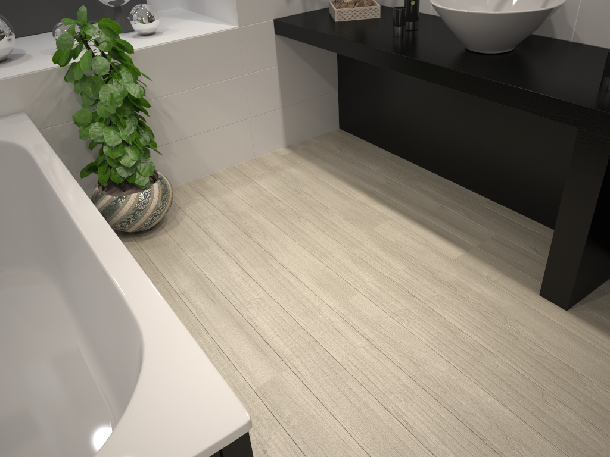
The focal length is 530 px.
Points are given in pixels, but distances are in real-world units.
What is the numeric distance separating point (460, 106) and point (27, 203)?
219 cm

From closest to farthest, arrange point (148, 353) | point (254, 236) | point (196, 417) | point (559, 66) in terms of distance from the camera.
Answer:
point (196, 417), point (148, 353), point (559, 66), point (254, 236)

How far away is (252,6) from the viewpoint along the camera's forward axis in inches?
120

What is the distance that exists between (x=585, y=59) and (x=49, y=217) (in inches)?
90.4

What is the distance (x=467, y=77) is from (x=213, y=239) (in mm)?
1453

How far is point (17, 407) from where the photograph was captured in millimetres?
1850

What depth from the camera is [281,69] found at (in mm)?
3331

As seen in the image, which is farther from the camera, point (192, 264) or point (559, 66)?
point (192, 264)

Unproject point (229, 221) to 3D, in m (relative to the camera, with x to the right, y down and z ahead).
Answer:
(-0.41, 0.05, 2.87)

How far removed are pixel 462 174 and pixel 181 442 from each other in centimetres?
238

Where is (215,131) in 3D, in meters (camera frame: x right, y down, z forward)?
(-0.55, -0.49, 3.24)

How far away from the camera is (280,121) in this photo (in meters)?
3.49

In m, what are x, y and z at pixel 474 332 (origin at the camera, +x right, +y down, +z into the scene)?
(0.67, 0.48, 2.08)

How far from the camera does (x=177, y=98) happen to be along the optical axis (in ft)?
9.86

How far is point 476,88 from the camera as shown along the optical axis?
6.94 ft

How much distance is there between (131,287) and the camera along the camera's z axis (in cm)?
138

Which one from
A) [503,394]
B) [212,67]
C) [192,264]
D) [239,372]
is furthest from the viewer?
[212,67]

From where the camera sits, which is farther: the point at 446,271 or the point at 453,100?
the point at 453,100

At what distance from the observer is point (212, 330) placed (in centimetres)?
217

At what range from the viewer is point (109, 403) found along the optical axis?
1835 millimetres

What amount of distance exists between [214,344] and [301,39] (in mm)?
1779

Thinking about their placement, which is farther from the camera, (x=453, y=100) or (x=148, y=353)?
(x=453, y=100)

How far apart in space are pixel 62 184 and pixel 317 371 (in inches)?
45.2
